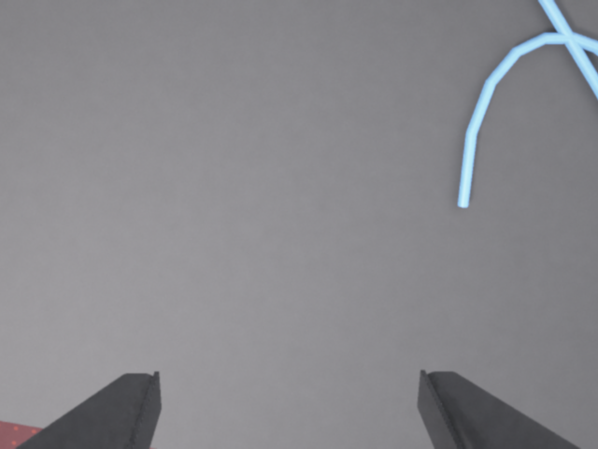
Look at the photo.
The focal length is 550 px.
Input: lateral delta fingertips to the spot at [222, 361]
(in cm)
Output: Around 2.3 centimetres to the left.
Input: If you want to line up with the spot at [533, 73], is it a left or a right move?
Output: That's right.
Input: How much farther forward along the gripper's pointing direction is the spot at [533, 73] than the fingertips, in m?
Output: Approx. 0.125 metres.
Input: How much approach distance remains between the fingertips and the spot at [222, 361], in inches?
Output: Looks like 4.8 inches.
